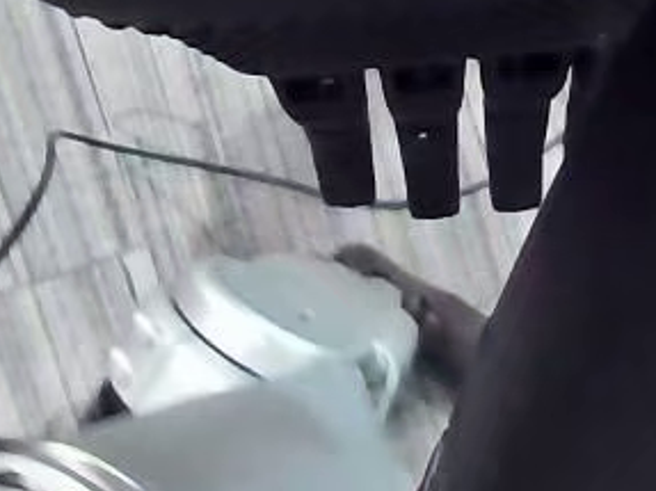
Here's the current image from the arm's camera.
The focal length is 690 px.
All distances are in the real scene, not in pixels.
The point at (163, 167) lies at a distance from the point at (309, 416) of about 0.45 m.
From the lens, the point at (309, 416) is about 0.28 m away.
The depth of the point at (485, 215) is 0.69 m.
The camera's distance to the point at (163, 167) comes out to 0.69 m.
The point at (200, 460) appears at a camera distance of 0.22 m.
Of the point at (220, 441) and the point at (348, 19), the more remote from the camera is the point at (220, 441).
From the viewpoint of this photo, the point at (94, 133) is 0.68 m away.
